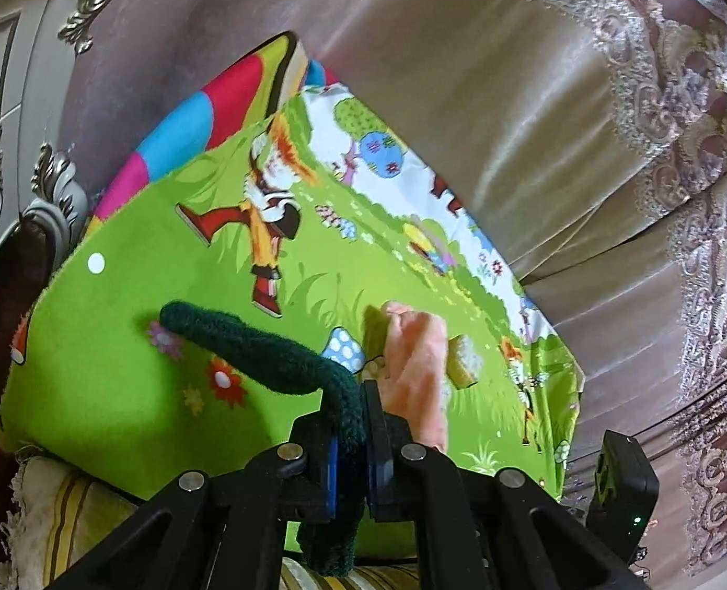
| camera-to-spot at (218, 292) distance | 8.2 in |
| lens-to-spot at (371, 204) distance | 19.4 in |
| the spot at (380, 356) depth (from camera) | 12.1 in |
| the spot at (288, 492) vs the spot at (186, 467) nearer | the spot at (288, 492) |
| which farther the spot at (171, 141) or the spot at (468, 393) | the spot at (468, 393) |
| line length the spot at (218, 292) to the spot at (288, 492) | 6.8 in |
